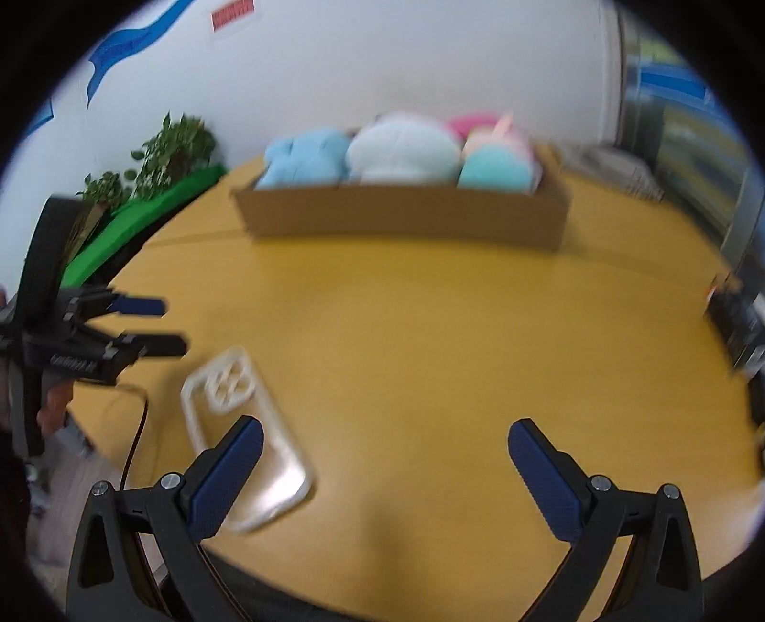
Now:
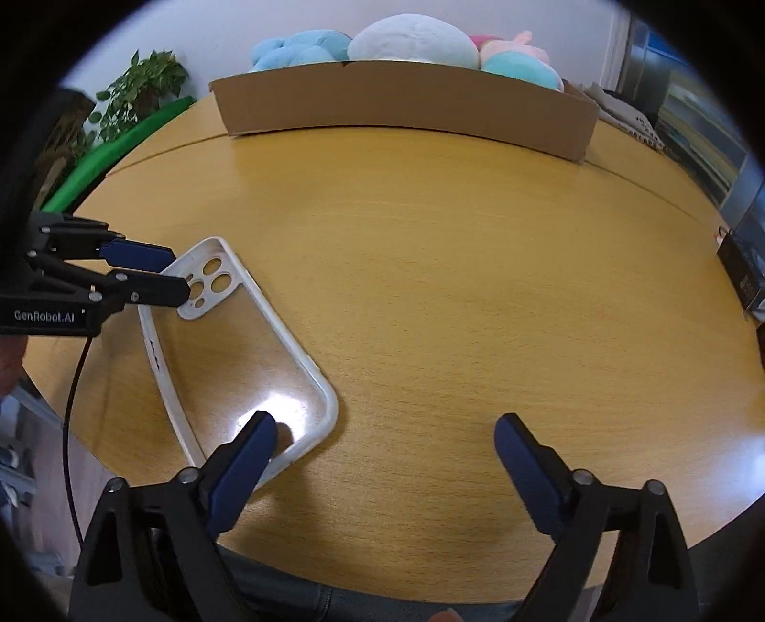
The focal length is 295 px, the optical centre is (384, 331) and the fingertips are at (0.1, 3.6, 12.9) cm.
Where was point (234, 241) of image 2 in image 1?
[251, 348]
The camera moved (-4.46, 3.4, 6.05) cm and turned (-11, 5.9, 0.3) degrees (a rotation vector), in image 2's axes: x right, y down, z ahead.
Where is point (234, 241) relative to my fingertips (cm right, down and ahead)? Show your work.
In image 1: (251, 348)
Lens distortion: too large to triangulate
Depth: about 17.9 cm
Right of the camera: about -10.4 cm
Down from the camera: about -6.2 cm
From the fingertips = (right, down, depth) - fingertips = (-10.4, -6.2, 17.9) - (0.1, 3.6, 12.9) = (-10.5, -9.8, 5.0) cm
Would the fingertips close on that exact spot? no
